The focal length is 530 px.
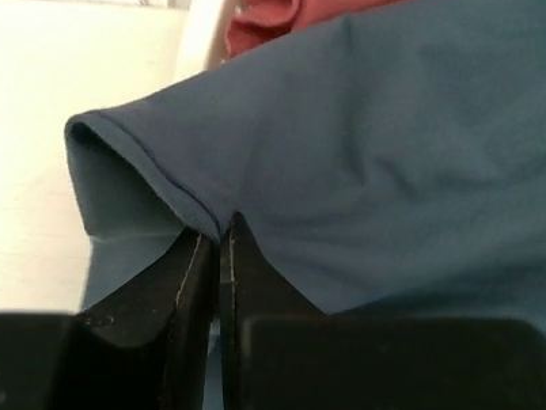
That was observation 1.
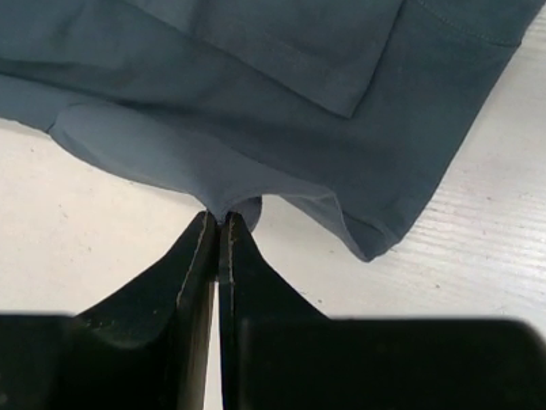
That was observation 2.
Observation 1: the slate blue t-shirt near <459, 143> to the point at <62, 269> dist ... 0.202 meters
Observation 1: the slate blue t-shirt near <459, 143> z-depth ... 0.202 meters
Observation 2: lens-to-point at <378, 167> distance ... 0.303 meters
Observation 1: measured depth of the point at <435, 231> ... 0.210 meters
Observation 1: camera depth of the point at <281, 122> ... 0.180 meters
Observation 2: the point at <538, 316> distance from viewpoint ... 0.295 meters
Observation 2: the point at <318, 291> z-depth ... 0.342 meters
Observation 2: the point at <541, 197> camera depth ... 0.278 meters
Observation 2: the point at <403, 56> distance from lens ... 0.280 meters
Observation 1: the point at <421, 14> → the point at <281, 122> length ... 0.065 meters
